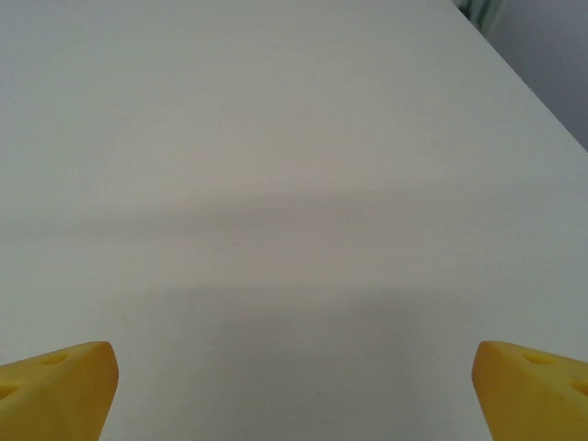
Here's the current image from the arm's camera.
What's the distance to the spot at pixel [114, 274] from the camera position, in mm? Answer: 190mm, roughly.
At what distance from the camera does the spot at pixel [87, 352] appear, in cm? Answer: Roughly 8.2cm from the viewpoint.
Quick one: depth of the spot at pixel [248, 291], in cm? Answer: Estimated at 18.7cm.
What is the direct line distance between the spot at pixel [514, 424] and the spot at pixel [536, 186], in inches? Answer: About 8.2in apart.
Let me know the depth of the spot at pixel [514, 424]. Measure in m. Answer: 0.080m from the camera.
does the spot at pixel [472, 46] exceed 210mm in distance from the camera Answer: Yep.
